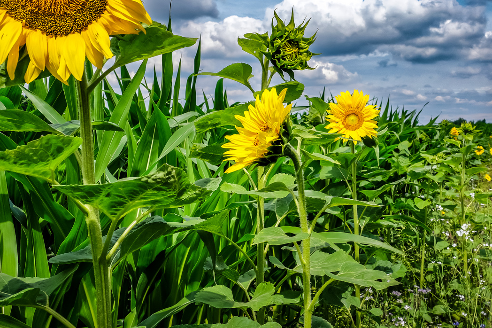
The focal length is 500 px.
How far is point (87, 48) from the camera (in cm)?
57.1
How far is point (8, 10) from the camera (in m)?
0.56
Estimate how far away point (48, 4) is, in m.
0.56
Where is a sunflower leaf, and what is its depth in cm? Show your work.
Position in the image: (140, 192)
Edge pixels: (54, 187), (206, 189)
Size in pixels = √((206 - 54)² + (189 - 187)²) = 152 px
Physical size ≈ 15.2 cm
Distance from the camera = focal length · physical size / size in pixels = 500 · 15.2 / 152 = 50.0 cm
